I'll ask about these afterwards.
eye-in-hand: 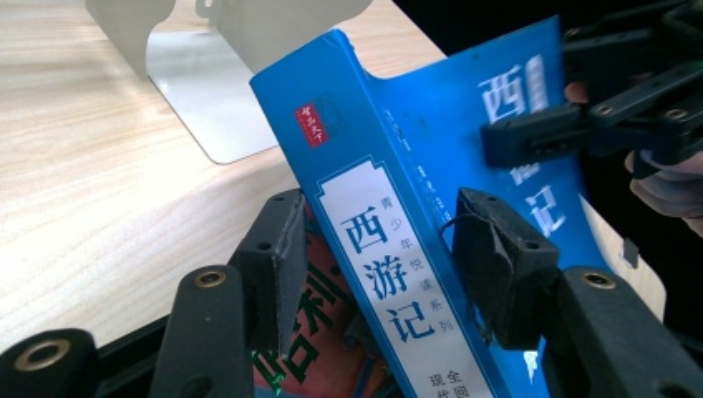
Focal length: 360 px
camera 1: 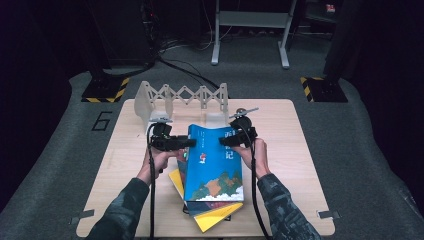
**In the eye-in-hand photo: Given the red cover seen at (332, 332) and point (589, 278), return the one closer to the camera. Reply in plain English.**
Should be point (589, 278).

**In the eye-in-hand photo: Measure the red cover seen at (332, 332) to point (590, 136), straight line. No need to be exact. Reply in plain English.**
My estimate is 138mm.

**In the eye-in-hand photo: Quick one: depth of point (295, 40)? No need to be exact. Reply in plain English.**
About 273mm.

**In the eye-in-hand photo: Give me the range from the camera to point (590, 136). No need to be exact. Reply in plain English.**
153mm, roughly.

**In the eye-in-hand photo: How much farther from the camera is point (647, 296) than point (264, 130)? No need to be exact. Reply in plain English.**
It's 123mm deeper.

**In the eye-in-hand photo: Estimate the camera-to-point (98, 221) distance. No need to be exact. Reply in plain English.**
The depth is 201mm.

